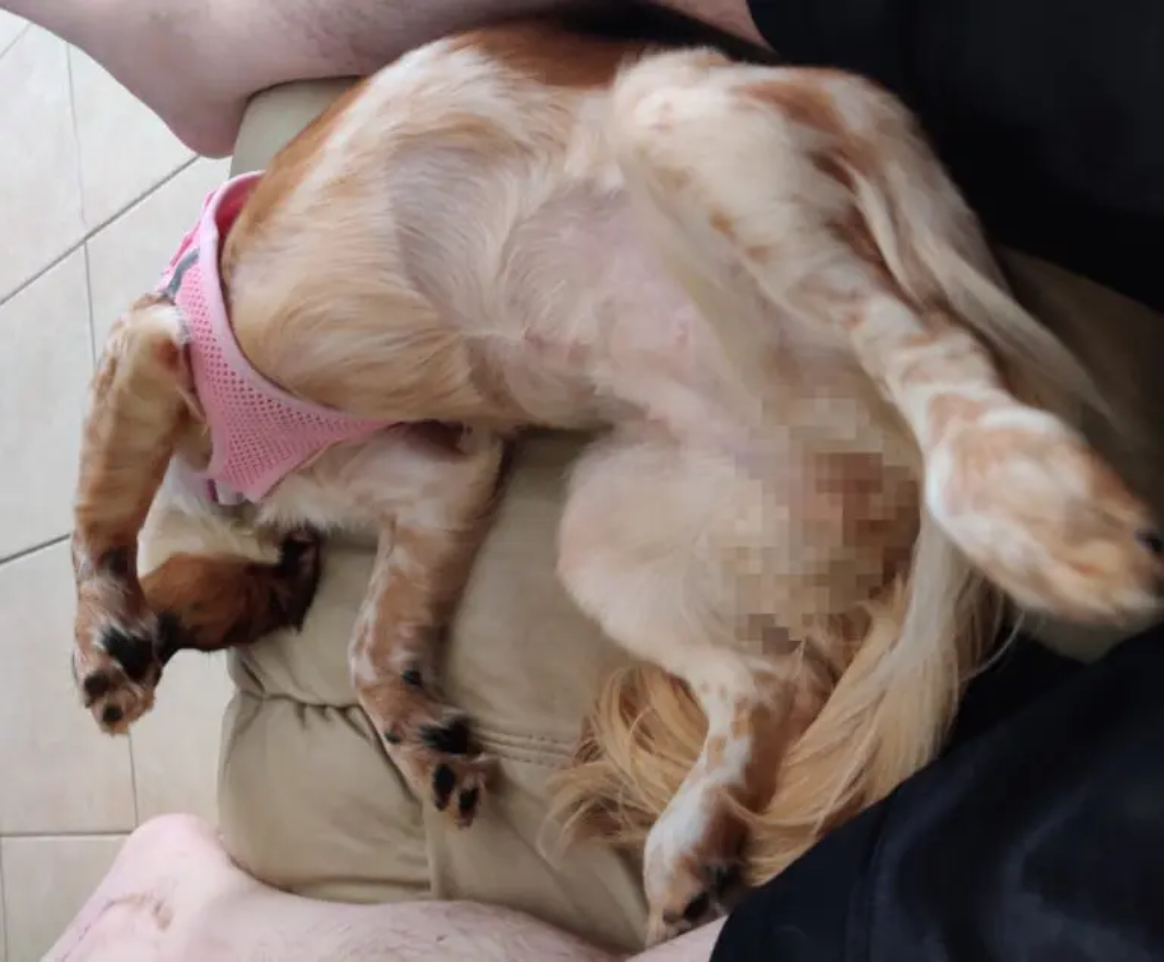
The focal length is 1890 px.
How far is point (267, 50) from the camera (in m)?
1.13
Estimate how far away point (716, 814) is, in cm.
92.1
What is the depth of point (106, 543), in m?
1.07
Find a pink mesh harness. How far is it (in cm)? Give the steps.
Location: (234, 382)
Edge pixels: (203, 203), (276, 482)
Span in pixels = sqrt((276 - 203)^2 + (482 - 203)^2) = 288 px
Actual span ≈ 15.8 cm
Distance = focal length * actual span / span in pixels = 1890 * 15.8 / 288 = 103.7 cm
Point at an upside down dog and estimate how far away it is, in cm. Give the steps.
Location: (702, 397)
Edge pixels: (111, 352), (1149, 518)
Span in pixels = sqrt((1149 - 111)^2 + (518 - 352)^2) = 1051 px
Actual span ≈ 52.7 cm
Distance = focal length * actual span / span in pixels = 1890 * 52.7 / 1051 = 94.8 cm
